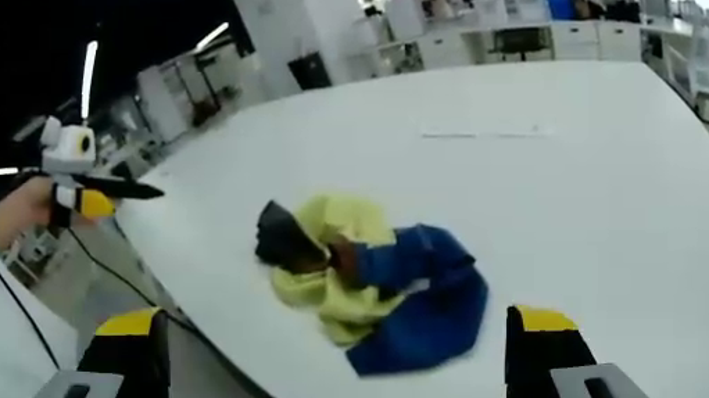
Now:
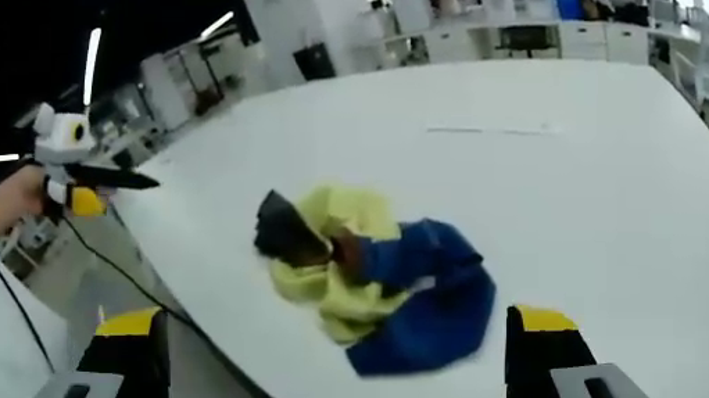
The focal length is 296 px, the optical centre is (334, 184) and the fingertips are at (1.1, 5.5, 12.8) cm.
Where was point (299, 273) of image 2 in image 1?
[298, 280]
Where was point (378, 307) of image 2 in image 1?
[374, 309]
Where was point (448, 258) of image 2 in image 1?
[441, 261]
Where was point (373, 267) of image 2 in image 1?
[369, 271]
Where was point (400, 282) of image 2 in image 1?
[395, 285]
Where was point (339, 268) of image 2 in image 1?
[336, 273]
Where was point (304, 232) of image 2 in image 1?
[303, 240]
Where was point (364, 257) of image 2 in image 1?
[360, 262]
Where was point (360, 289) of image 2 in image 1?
[357, 292]
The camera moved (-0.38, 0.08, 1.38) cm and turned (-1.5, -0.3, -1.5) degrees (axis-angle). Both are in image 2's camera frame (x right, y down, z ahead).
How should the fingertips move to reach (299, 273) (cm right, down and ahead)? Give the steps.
Same point in image 1: (298, 280)
Lens distortion: small
Corrected for the turn = (298, 280) rotated by (1.5, 0.3, 1.5) degrees = (297, 271)
Shift in x = 297 - 299 = -2 px, too small to triangulate
Depth by eye ≈ 35.7 cm
Right of the camera ≈ -4.5 cm
Down from the camera ≈ 11.2 cm
Offset = (right, down, depth) - fingertips = (-4.5, 11.2, 35.7) - (1.1, 5.5, 12.8) = (-5.6, 5.7, 22.9) cm
Would closing now pinch that exact spot? no
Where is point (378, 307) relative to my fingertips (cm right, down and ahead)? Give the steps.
Same point in image 1: (374, 309)
Lens distortion: small
Corrected for the turn = (374, 309) rotated by (1.5, 0.3, 1.5) degrees = (372, 301)
Shift in x = 372 - 378 = -6 px, too small to triangulate
Depth by eye ≈ 28.2 cm
Right of the camera ≈ 4.5 cm
Down from the camera ≈ 12.6 cm
Offset = (right, down, depth) - fingertips = (4.5, 12.6, 28.2) - (1.1, 5.5, 12.8) = (3.4, 7.1, 15.4) cm
Would closing now pinch that exact spot? no
